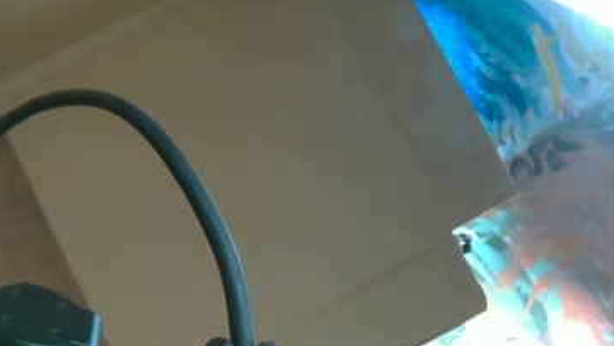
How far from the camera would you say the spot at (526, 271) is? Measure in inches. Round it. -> About 93 inches.
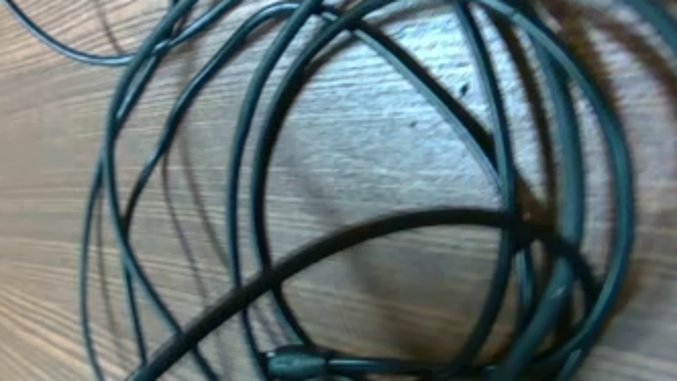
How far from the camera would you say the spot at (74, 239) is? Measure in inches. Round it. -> About 12 inches.
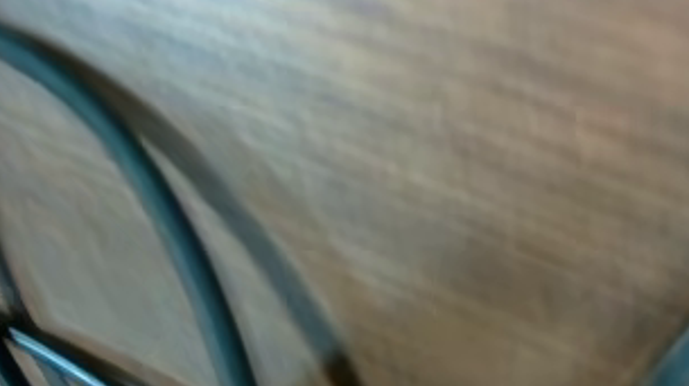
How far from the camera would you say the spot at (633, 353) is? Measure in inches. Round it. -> About 3 inches.
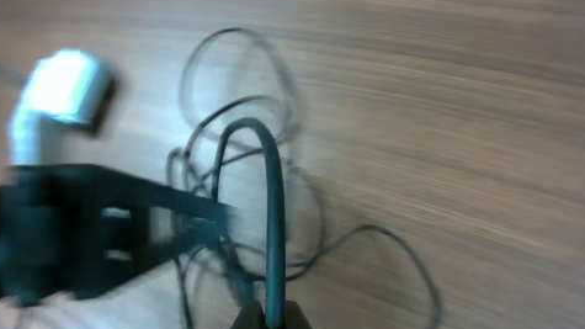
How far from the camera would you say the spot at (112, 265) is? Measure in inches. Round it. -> About 8 inches.
